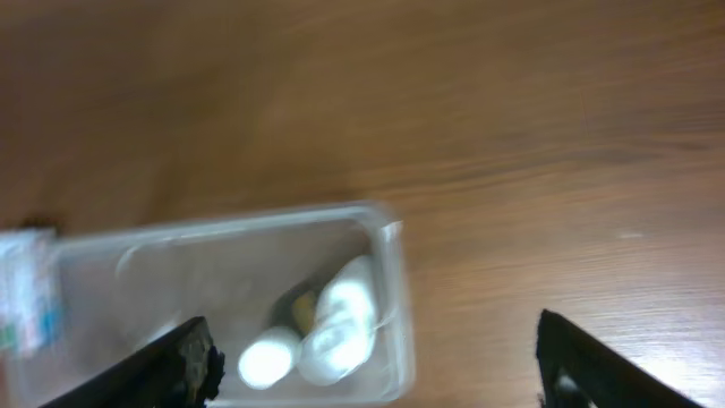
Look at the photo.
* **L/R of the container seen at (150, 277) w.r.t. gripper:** left
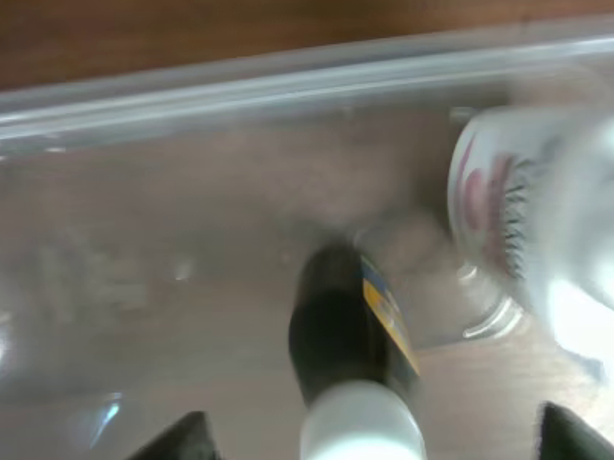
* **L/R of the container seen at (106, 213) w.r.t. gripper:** left
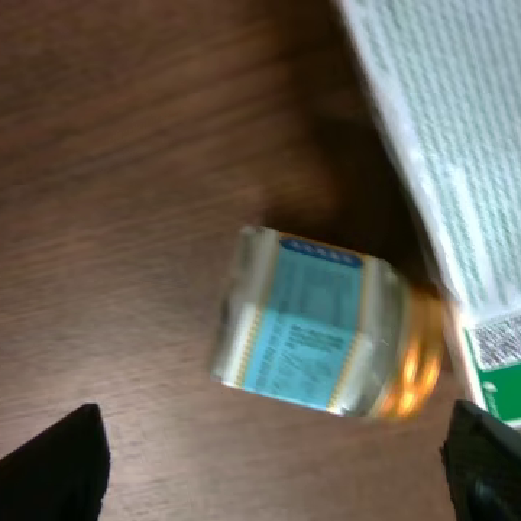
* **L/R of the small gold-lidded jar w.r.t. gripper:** right
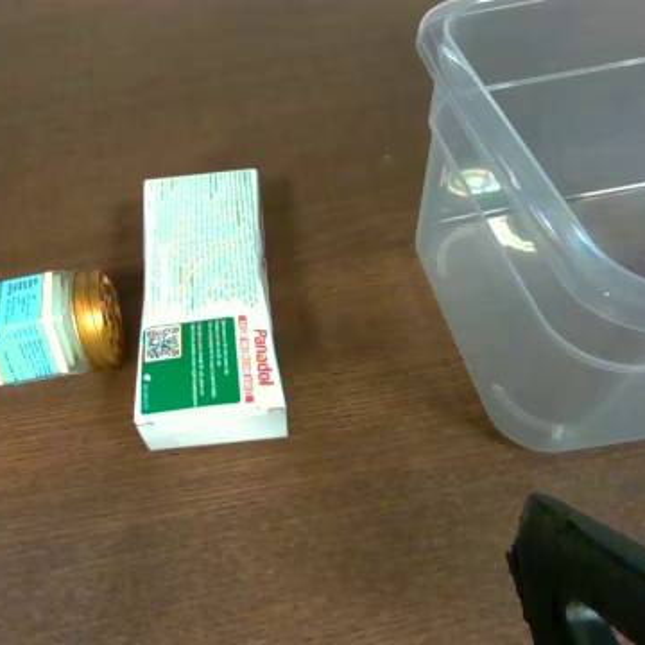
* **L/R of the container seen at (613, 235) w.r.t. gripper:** right
